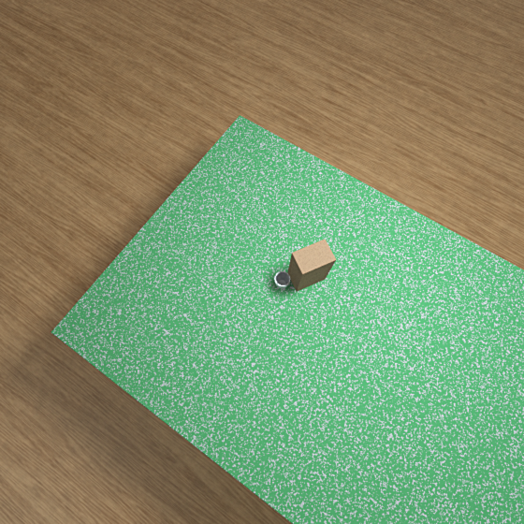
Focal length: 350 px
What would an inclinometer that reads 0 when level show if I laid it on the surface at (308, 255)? Approximately 0 degrees.
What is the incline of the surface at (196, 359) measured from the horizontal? Approximately 0 degrees.
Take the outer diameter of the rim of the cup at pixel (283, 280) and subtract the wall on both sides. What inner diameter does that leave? Approximately 4.5 cm.
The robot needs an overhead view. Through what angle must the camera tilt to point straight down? Approximately 20 degrees.
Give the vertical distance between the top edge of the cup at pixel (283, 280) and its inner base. Approximately 5.7 cm.
